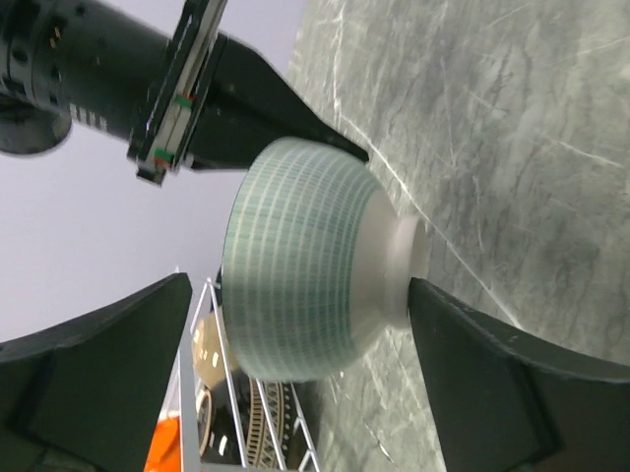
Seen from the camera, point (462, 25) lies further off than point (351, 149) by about 3.1in.
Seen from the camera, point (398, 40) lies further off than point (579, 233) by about 6.8in.
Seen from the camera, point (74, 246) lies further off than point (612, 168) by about 18.5in.
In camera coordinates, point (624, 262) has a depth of 5.7in.
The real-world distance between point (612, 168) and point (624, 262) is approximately 1.5in.
